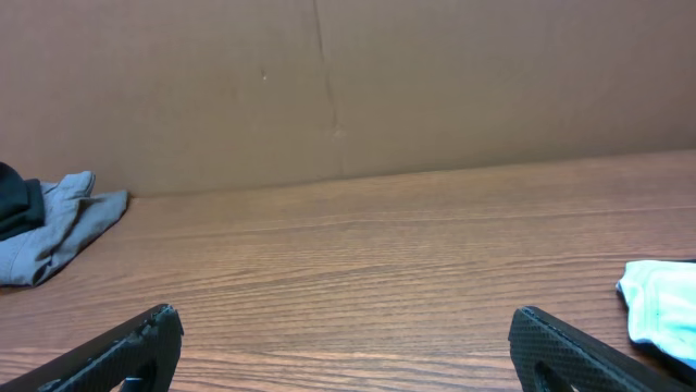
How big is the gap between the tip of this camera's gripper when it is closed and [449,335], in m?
0.24

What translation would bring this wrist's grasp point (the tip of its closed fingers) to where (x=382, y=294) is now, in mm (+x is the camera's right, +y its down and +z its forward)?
(39, 68, 269)

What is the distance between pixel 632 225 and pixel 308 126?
46.4 cm

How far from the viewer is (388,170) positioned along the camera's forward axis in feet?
2.06

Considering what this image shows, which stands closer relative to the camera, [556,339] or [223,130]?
[556,339]

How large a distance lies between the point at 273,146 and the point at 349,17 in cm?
24.7

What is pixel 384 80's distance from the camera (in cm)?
54.8

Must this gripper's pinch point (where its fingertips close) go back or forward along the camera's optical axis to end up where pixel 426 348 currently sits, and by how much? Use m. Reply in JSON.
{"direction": "forward", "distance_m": 0.203}

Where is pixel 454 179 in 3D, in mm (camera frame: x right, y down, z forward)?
(178, -25, 577)

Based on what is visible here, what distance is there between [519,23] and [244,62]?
1.341 ft

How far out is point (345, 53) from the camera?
0.53 m

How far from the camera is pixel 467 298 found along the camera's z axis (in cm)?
34.1

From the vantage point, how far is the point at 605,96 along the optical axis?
0.53 meters

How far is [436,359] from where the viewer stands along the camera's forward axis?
0.29m

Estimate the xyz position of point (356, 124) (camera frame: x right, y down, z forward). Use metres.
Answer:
(0.019, -0.117, 0.590)

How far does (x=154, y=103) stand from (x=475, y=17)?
1.753ft

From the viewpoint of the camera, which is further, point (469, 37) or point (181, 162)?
point (181, 162)

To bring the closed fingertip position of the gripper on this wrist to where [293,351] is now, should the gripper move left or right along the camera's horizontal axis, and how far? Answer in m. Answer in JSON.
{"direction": "left", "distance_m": 0.047}

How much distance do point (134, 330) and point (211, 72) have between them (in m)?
0.57

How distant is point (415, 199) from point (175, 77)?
43.8cm

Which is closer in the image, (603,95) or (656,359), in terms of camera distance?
(656,359)

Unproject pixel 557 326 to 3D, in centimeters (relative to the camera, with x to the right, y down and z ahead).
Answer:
(4.7, 2.9, 7.7)

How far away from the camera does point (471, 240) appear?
42.2 cm

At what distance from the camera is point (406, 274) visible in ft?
1.27

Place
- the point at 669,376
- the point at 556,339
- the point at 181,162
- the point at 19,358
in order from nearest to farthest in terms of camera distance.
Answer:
the point at 556,339
the point at 669,376
the point at 19,358
the point at 181,162

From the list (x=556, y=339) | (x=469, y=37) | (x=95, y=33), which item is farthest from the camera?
(x=95, y=33)

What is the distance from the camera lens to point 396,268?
39.8cm
